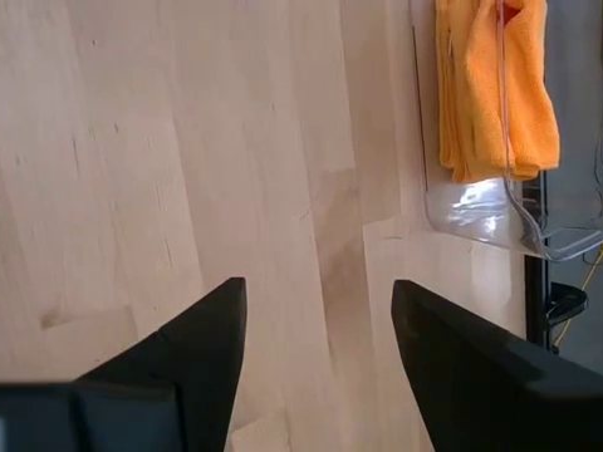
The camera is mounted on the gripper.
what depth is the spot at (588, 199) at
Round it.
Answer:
Roughly 0.43m from the viewpoint.
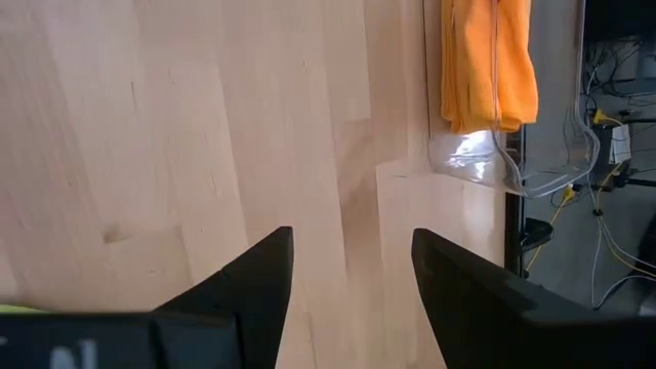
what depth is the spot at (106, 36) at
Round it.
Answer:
Roughly 0.20m from the viewpoint.
